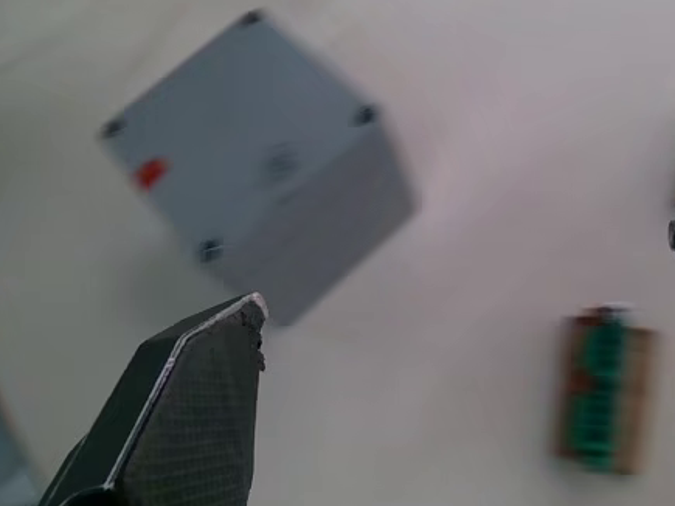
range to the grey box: 6.9 in
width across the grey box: 2.7 in
